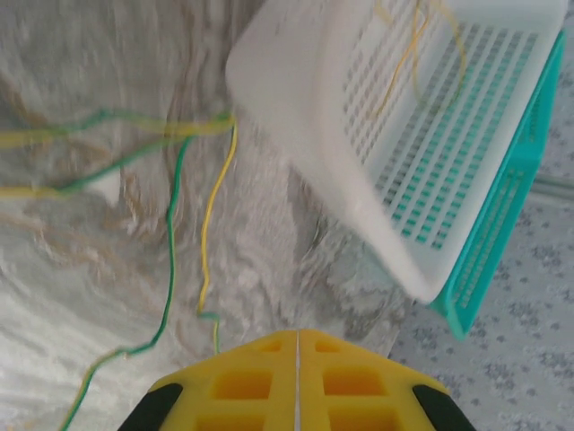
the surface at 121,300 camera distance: 19.2 centimeters
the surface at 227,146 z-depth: 21.7 centimeters
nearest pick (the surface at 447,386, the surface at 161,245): The surface at 161,245
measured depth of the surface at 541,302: 60.8 centimeters
